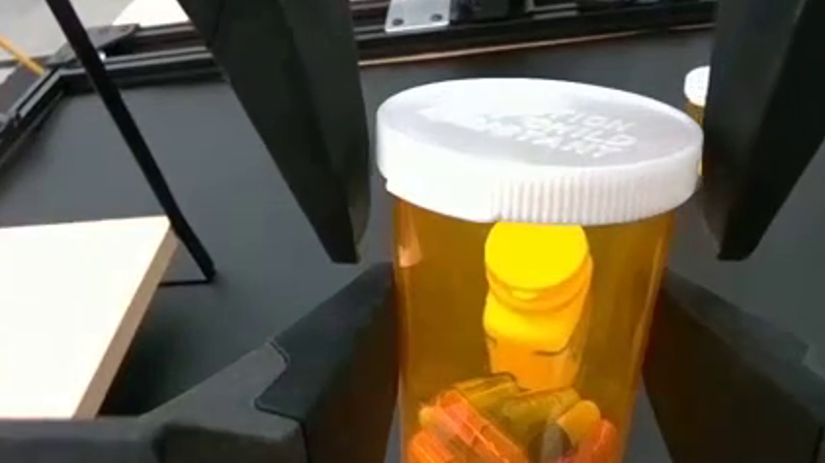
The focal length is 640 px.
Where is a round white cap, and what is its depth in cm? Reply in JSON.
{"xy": [524, 151], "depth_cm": 7.5}
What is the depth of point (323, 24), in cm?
8.5
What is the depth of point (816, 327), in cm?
27.7
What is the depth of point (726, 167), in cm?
8.6
